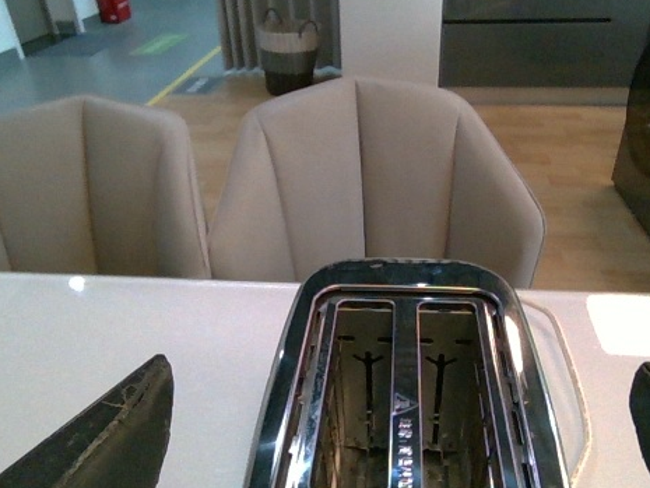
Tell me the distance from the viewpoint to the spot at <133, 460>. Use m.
0.085 m

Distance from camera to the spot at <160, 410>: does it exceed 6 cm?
yes

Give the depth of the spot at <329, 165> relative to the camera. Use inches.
34.1 in

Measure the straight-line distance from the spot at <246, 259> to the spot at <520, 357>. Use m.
0.537 m

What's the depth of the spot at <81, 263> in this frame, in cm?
91.1 cm

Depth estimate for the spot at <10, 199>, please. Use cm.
88.2 cm

